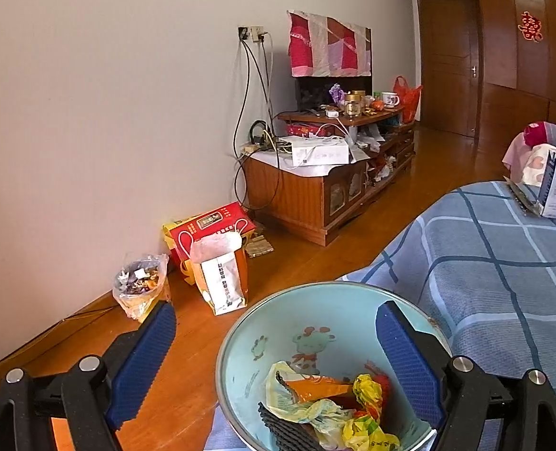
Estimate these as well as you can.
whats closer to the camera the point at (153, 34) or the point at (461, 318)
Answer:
the point at (461, 318)
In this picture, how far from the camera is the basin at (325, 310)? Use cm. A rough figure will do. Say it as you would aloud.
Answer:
thirty-four centimetres
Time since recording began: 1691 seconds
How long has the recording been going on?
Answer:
1691 seconds
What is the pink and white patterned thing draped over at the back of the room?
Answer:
A cloth cover
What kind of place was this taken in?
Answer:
A room in a home
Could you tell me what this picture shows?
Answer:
A gripper's two arms reach toward a round tub holding crumpled wrappers, in a room with a wooden cabinet, bags by the wall and a blue checked cloth on the right.
